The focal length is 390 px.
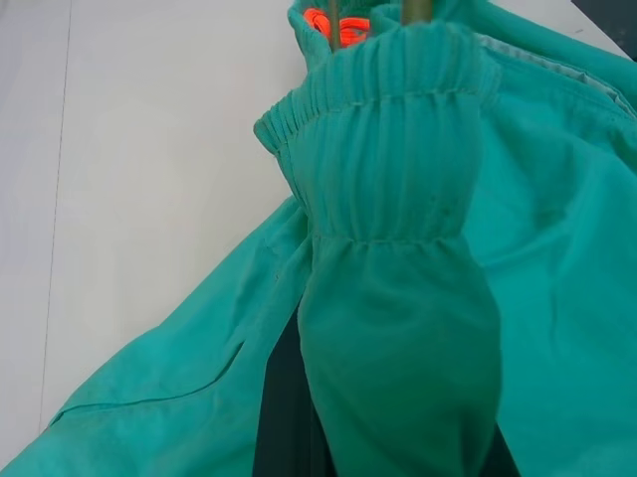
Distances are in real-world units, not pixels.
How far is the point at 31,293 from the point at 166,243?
0.348 feet

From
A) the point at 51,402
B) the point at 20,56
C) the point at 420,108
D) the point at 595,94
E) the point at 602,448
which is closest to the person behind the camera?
the point at 420,108

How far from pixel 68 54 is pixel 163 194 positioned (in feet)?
0.83

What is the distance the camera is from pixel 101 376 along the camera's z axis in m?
0.16

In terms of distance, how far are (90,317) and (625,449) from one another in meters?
0.25

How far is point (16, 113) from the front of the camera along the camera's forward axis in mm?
365

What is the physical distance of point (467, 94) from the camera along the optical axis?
2.37 inches

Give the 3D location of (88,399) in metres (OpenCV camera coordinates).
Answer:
(-0.094, 0.067, 0.157)

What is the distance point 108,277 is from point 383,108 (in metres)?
0.23

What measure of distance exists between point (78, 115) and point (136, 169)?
0.372 ft

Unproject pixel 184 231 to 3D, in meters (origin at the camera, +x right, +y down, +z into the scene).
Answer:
(-0.079, -0.004, 0.231)

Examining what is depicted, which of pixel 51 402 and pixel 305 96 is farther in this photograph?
pixel 51 402

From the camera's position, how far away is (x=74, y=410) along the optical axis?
15.6 cm

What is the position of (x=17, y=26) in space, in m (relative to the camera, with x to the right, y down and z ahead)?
(-0.348, -0.243, 0.447)

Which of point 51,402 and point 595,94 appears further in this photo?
point 51,402

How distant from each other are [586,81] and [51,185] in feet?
1.15

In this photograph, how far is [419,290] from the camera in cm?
6.0

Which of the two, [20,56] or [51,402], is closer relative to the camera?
[51,402]

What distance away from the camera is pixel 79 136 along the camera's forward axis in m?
0.32

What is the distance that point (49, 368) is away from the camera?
21.9 centimetres

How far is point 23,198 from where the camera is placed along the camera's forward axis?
30.4cm

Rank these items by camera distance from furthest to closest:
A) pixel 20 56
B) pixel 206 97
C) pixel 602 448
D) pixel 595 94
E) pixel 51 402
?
pixel 20 56 → pixel 206 97 → pixel 51 402 → pixel 595 94 → pixel 602 448

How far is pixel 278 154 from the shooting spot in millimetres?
88
